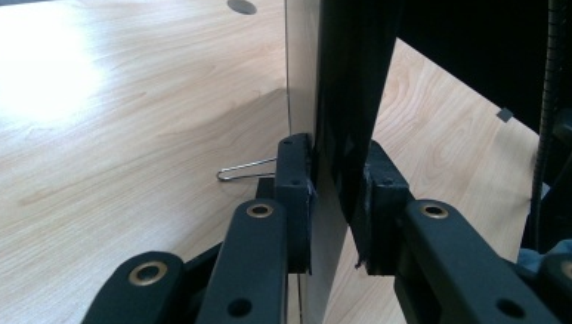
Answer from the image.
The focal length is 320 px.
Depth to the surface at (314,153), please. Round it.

About 0.09 m

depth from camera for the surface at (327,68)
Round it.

About 0.07 m

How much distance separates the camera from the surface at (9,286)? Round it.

About 0.21 m

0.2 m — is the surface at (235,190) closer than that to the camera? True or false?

False

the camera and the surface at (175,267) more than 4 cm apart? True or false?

True

